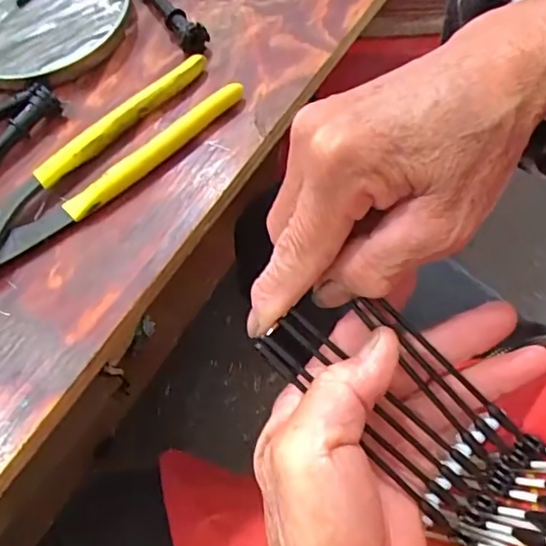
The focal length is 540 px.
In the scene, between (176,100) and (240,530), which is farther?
(240,530)

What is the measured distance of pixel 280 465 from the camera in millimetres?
185

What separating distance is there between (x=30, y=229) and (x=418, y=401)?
234 millimetres

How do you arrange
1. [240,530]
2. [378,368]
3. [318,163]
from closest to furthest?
[318,163]
[378,368]
[240,530]

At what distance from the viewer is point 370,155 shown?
0.576 ft

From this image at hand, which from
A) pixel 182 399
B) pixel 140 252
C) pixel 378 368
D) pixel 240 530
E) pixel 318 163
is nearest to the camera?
pixel 318 163

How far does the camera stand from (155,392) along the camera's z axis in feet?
3.295

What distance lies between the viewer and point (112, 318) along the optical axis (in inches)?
11.61

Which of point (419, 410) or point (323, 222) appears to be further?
point (419, 410)

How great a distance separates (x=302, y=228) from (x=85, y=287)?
0.161 m

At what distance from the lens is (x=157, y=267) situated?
31.1 centimetres

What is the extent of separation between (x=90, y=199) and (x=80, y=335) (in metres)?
0.080

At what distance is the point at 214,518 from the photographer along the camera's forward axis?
0.449 meters

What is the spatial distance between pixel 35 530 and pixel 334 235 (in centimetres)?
96.8

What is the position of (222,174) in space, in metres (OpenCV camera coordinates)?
(-0.031, -0.062, 0.338)

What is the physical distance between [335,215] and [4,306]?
20.9cm

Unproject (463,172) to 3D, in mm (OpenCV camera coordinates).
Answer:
(65, -34, 182)

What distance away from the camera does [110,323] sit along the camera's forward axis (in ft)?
0.964

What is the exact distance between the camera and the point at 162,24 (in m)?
0.385

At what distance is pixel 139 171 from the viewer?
0.324 m

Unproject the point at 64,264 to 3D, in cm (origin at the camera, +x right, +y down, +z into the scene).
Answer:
(-11.8, -0.5, 30.7)

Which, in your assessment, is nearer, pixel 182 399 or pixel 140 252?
pixel 140 252
